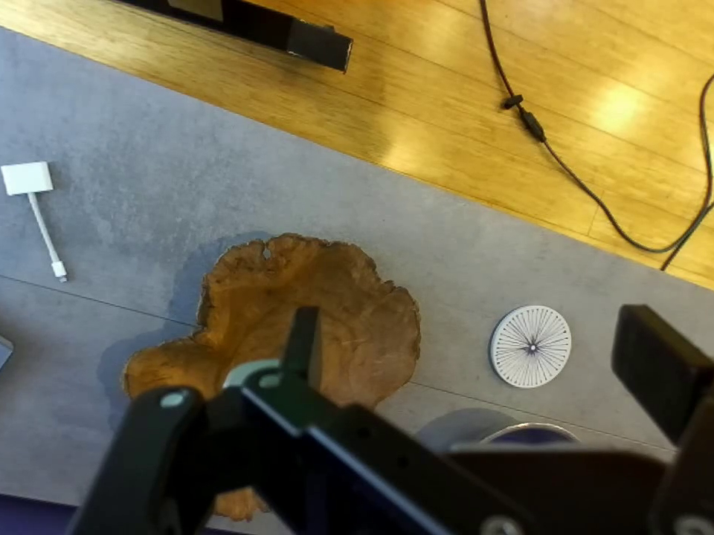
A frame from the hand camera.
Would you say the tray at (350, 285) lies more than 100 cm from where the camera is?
No.
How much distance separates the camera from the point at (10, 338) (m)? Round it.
0.54 m.
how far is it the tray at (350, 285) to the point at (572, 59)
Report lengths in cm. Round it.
112 cm.
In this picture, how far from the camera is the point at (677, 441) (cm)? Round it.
13 cm.
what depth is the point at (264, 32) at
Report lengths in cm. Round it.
112 cm.
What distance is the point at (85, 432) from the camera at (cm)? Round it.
57 cm.
